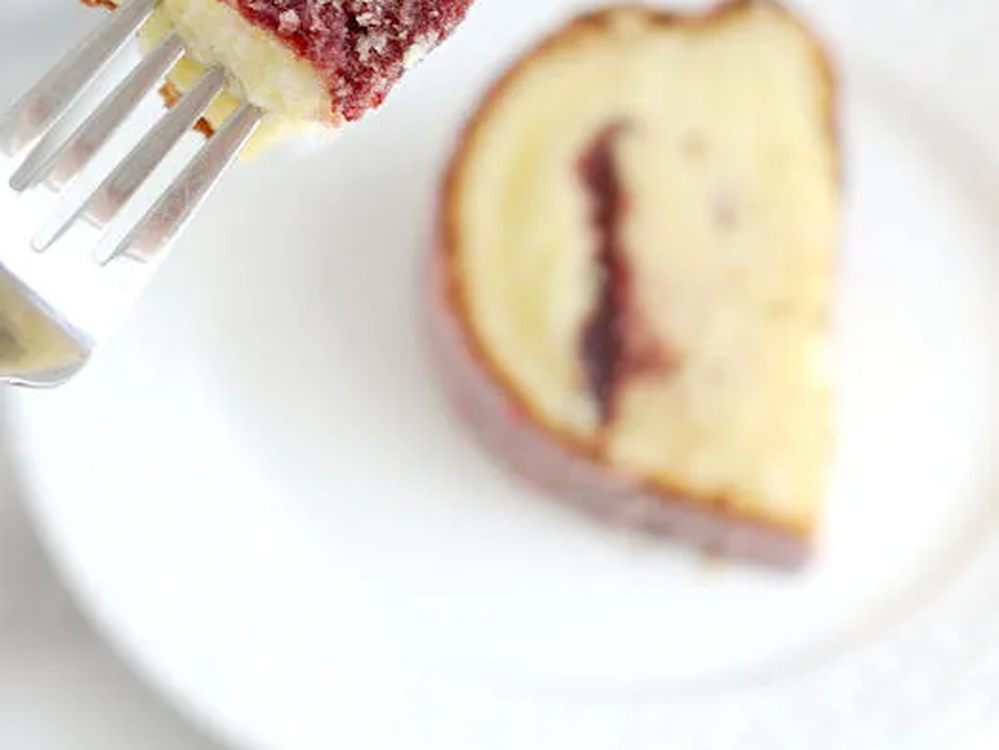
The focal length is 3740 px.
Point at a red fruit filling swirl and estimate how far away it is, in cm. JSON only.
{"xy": [607, 275], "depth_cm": 62.8}
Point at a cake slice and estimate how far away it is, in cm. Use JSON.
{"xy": [653, 275], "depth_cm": 62.8}
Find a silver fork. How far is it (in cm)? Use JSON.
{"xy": [35, 246], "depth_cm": 49.4}
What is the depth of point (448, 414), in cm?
62.8
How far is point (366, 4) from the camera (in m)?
0.47
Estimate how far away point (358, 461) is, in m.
0.62
